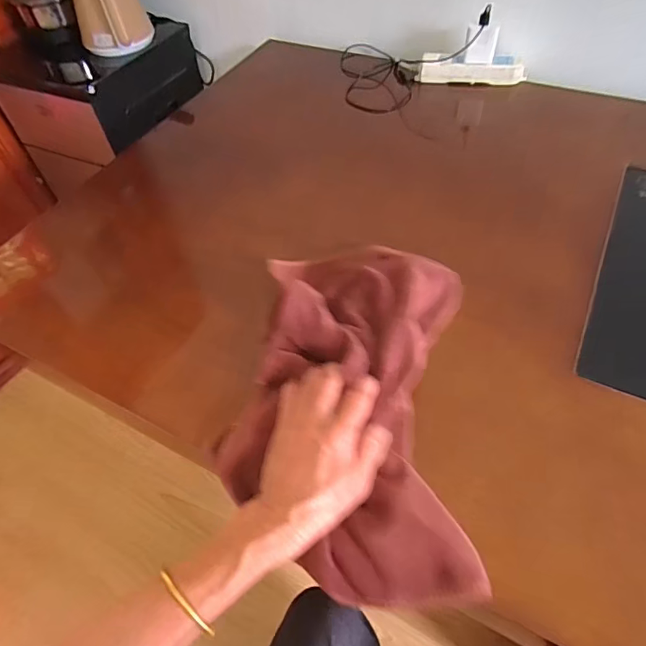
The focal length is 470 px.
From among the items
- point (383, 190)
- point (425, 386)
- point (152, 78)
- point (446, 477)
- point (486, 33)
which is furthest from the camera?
point (152, 78)

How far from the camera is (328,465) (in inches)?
14.05

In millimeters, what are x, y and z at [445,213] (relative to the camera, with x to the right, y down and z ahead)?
(153, -136, 580)

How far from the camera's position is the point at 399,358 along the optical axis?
43.6 centimetres

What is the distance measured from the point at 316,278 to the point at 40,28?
99.1 centimetres

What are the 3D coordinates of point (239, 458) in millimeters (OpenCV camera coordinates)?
(-72, 117, 405)

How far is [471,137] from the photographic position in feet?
2.870

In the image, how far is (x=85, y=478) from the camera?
1171 mm

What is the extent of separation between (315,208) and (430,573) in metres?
0.457

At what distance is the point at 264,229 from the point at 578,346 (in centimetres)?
39.6

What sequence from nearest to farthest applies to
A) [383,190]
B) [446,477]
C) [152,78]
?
[446,477] → [383,190] → [152,78]

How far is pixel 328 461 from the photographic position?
358mm

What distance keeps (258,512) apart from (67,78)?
1.179 meters

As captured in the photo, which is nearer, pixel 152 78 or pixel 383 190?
pixel 383 190

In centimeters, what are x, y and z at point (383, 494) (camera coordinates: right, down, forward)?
(4.8, 13.6, 36.9)

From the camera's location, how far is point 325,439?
1.211 ft

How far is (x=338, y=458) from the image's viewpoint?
0.360 metres

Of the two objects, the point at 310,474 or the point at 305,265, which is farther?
the point at 305,265

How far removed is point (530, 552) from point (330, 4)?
109.8cm

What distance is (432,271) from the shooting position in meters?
0.490

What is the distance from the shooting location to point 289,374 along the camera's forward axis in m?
0.446

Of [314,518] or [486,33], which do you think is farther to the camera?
[486,33]

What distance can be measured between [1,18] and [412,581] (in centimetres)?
137.7
